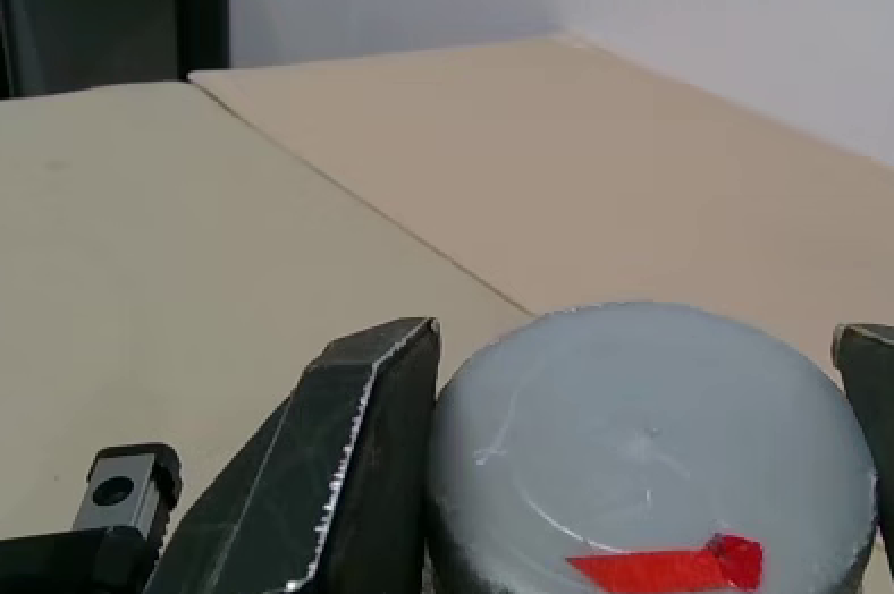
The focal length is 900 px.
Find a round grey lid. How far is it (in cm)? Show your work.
Position in the image: (638, 490)
Edges: (429, 502), (872, 502)
Apparent span = 872 - 429 = 443 px
Real span ≈ 4.0 cm
Depth = focal length × real span / apparent span = 900 × 4.0 / 443 = 8.1 cm
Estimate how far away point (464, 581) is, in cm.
7.5
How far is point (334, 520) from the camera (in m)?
0.061
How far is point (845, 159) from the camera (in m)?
0.691
